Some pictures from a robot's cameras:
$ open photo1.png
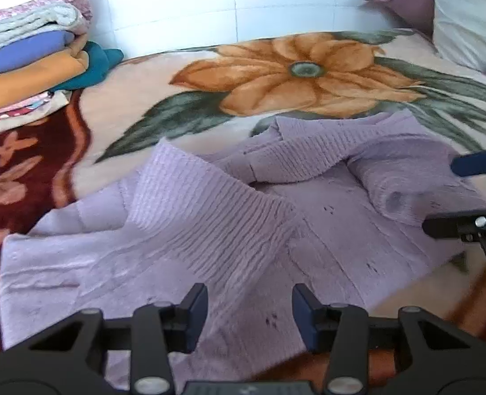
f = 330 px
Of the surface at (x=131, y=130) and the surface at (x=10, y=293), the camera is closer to the surface at (x=10, y=293).
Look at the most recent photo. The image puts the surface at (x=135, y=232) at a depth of 10 inches.
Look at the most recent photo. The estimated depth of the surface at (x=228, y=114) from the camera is 20 inches.
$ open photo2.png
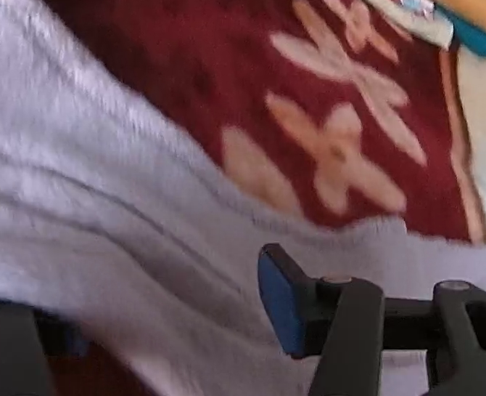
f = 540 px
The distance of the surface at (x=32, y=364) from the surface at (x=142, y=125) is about 5 inches.
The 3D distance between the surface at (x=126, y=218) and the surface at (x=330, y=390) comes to 4 inches.
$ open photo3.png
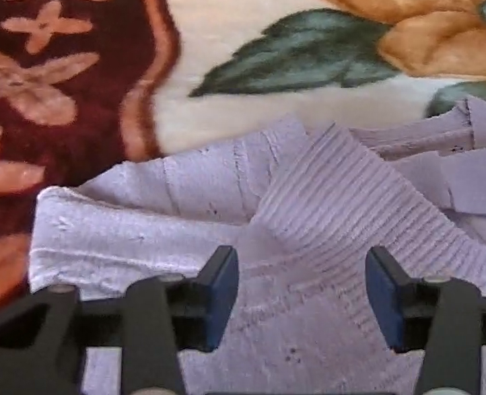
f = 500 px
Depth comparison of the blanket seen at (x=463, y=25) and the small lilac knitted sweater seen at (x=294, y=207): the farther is the blanket.
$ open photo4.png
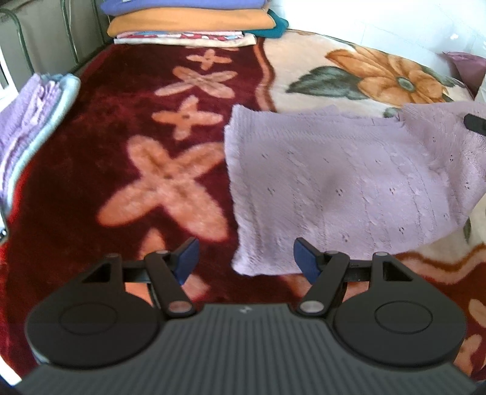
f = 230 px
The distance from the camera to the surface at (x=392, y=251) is 8 inches.
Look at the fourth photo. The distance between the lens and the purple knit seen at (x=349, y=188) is 9 inches.
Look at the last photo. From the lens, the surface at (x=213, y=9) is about 17 inches away.
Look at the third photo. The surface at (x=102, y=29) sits 20 inches from the camera.
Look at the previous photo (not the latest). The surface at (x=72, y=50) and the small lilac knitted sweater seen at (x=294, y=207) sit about 12 inches from each other.
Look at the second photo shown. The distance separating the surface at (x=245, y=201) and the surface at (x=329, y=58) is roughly 9 inches.
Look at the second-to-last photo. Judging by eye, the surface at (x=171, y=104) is 16 inches from the camera.
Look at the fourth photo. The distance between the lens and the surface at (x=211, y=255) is 8 inches.
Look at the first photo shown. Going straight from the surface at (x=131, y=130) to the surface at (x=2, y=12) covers 16 inches.
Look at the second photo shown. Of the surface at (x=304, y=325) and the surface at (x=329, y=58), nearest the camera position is the surface at (x=304, y=325).
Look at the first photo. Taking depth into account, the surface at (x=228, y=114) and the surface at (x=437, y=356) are 19 inches apart.
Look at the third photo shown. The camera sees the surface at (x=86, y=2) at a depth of 21 inches.
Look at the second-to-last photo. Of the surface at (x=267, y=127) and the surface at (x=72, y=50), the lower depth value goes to the surface at (x=267, y=127).
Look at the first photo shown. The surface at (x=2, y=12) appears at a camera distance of 17 inches.
